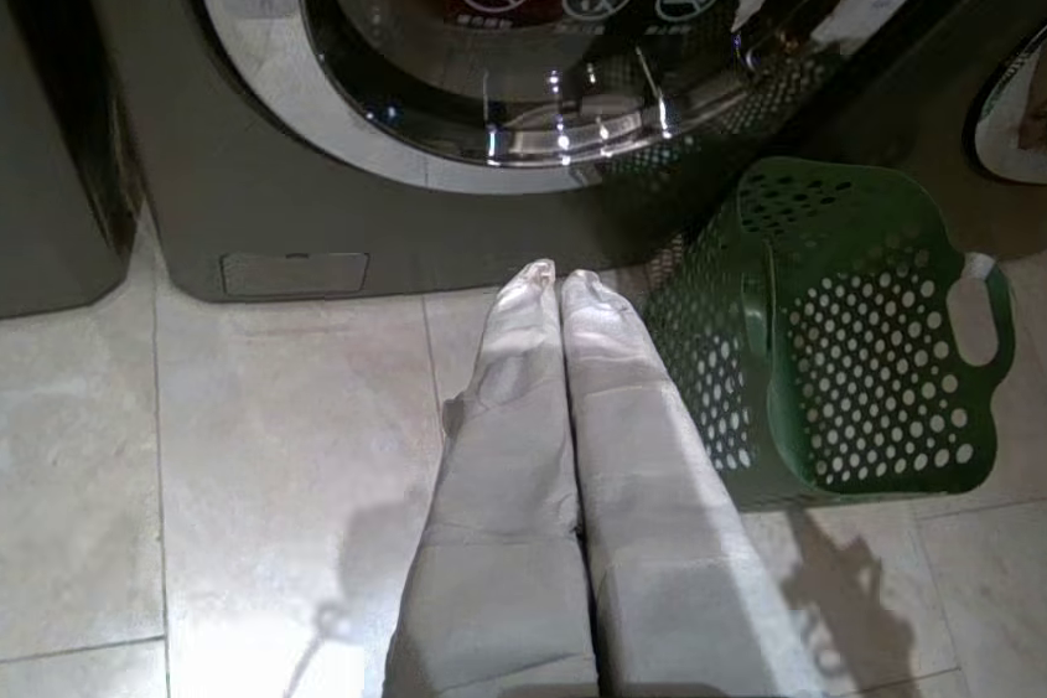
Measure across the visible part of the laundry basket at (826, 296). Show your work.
Real size ≈ 41.5 cm
Edges: (818, 162), (840, 501)
Size in pixels = sqrt((840 - 818)^2 + (501 - 162)^2) = 340 px
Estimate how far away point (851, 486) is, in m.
0.990
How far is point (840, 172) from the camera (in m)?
0.918
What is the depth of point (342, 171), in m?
0.757
